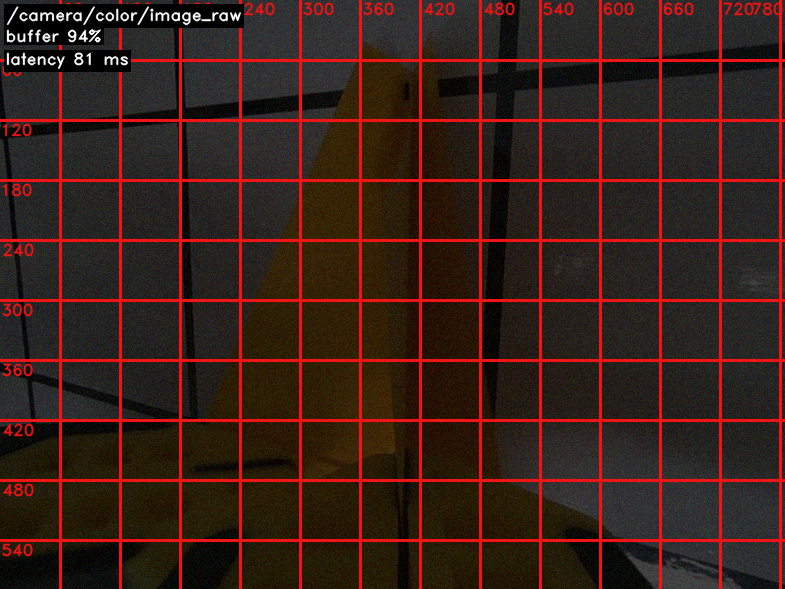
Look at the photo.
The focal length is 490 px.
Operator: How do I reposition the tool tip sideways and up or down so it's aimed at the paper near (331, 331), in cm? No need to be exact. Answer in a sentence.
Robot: The end effector points straight at the paper near (331, 331) after shifting 2 cm to the left and 1 cm up.
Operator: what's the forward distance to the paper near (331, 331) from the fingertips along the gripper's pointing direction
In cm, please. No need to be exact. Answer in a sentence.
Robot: Along the gripper's pointing direction, the paper near (331, 331) lies ahead of the fingertips by 4 cm.
